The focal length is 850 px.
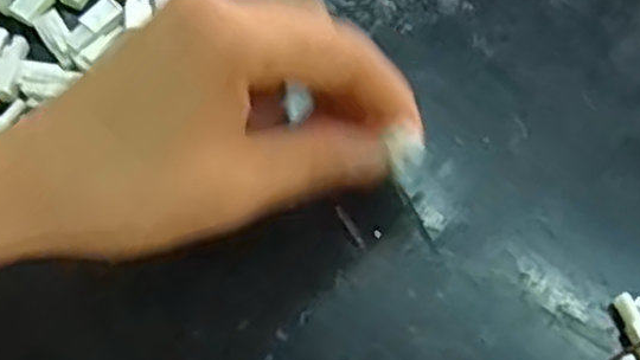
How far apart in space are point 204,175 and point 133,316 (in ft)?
0.271

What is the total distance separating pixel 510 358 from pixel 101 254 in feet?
0.450

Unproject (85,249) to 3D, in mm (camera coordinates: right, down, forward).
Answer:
(-64, 19, 237)

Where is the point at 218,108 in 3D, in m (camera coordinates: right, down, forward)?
(-0.028, -0.020, 0.235)

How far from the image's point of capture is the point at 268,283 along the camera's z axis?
0.991 feet

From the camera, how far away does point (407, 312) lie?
29.4 cm

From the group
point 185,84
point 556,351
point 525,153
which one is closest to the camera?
point 185,84

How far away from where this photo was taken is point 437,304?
29.4 cm

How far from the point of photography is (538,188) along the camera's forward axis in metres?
0.307

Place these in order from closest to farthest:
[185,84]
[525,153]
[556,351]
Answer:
[185,84] → [556,351] → [525,153]

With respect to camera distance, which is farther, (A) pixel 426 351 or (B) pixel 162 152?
(A) pixel 426 351

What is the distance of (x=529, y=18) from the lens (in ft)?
1.100

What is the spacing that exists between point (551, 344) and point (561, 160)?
0.068 m

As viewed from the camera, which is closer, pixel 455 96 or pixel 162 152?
pixel 162 152

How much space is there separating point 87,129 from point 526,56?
0.581 ft

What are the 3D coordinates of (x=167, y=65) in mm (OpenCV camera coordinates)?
(-40, -30, 228)

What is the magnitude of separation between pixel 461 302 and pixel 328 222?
2.16 inches

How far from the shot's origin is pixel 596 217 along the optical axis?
0.988 ft

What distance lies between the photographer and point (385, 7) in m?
0.341

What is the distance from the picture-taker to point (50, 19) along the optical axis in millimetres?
346

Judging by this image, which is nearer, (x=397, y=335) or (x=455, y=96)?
(x=397, y=335)

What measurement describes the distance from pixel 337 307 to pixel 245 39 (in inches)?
4.27

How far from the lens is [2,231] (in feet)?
0.763
